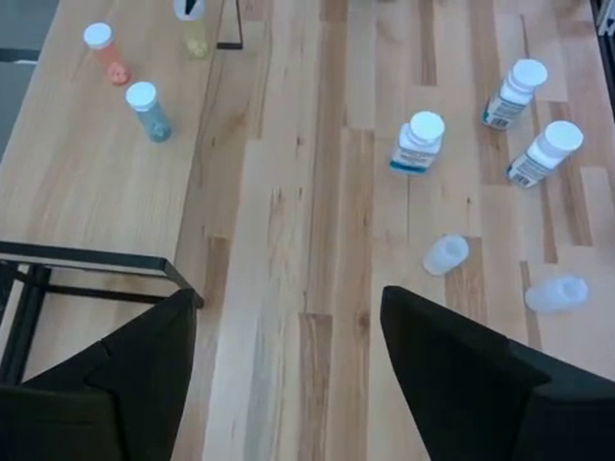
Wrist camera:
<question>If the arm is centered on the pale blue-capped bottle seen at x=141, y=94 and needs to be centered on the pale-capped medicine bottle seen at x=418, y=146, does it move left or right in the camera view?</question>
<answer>Right</answer>
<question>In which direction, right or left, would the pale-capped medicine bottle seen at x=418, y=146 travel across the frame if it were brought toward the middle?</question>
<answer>Left</answer>
